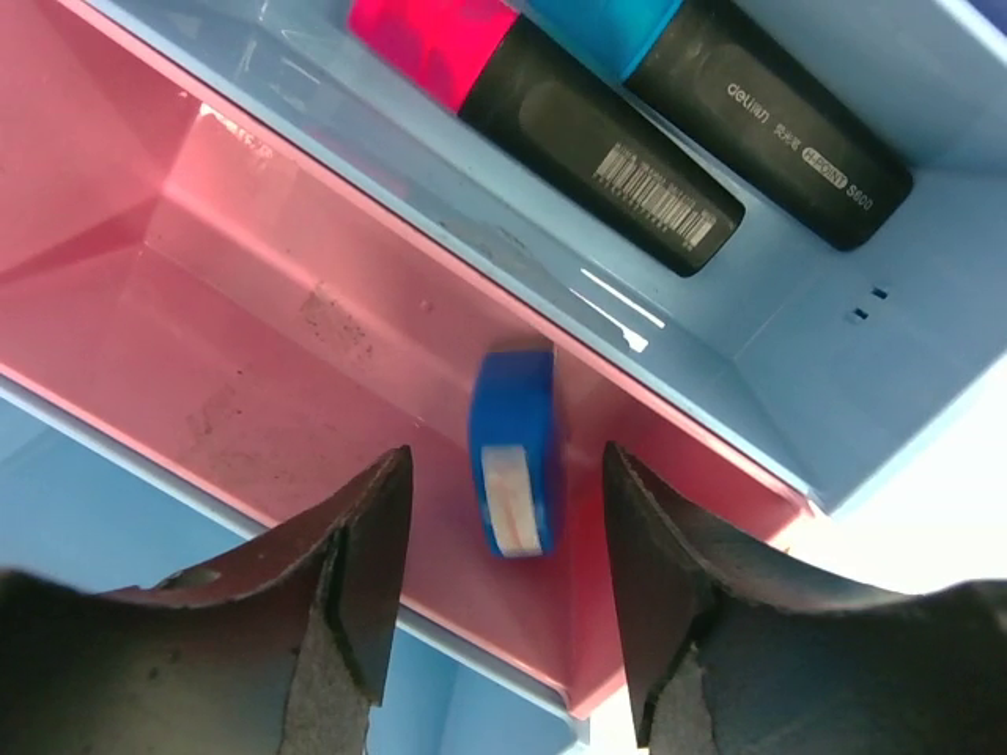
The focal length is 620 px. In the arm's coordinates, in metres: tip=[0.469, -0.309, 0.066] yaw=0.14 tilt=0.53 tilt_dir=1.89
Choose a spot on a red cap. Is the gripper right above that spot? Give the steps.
Red cap: pixel (442, 43)
Spot straight below the gripper: (505, 456)
Error right in the image: about -0.016 m
Error up in the image: about 0.092 m
Image right, in the arm's axes = (cos(yaw), sin(yaw)) = (cos(0.14), sin(0.14)) = (0.990, 0.140)
Image up, in the arm's axes = (-sin(yaw), cos(yaw)) = (-0.140, 0.990)
Move = error right * image right + error up * image up = -0.016 * (0.990, 0.140) + 0.092 * (-0.140, 0.990) = (-0.029, 0.089) m
New position = tip + move = (0.469, -0.309) + (-0.029, 0.089) = (0.440, -0.220) m
Length of the move = sqrt((-0.029)^2 + 0.089^2) = 0.094 m
Lined up (within 0.02 m)? 0.094 >= 0.02, so no
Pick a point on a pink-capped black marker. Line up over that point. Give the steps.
Pink-capped black marker: pixel (477, 55)
Spot straight below the gripper: (505, 456)
Error right in the image: about -0.009 m
Error up in the image: about 0.090 m
Image right, in the arm's axes = (cos(yaw), sin(yaw)) = (cos(0.14), sin(0.14)) = (0.990, 0.140)
Image up, in the arm's axes = (-sin(yaw), cos(yaw)) = (-0.140, 0.990)
Move = error right * image right + error up * image up = -0.009 * (0.990, 0.140) + 0.090 * (-0.140, 0.990) = (-0.022, 0.088) m
New position = tip + move = (0.469, -0.309) + (-0.022, 0.088) = (0.447, -0.221) m
Length of the move = sqrt((-0.022)^2 + 0.088^2) = 0.091 m
Lined up to begin with (within 0.02 m)? 0.091 >= 0.02, so no
